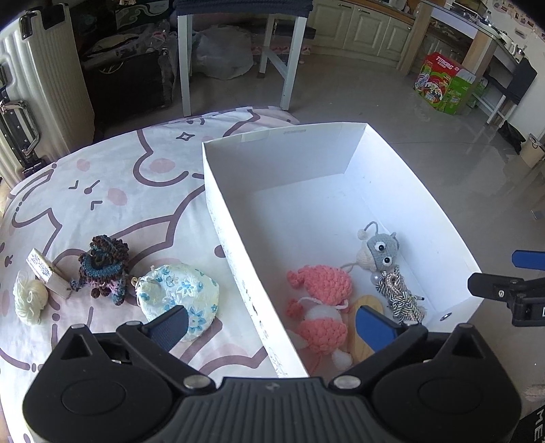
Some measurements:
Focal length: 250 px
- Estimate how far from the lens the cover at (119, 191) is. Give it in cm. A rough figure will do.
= 37
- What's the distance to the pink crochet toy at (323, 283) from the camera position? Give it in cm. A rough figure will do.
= 29
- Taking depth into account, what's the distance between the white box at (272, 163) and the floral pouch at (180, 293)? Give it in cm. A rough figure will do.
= 22
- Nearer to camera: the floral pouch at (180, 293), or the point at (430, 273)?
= floral pouch at (180, 293)
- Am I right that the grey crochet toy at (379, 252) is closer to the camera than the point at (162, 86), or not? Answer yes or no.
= Yes
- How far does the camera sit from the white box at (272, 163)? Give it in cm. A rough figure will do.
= 35
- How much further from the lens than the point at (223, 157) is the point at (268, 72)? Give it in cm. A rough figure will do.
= 71
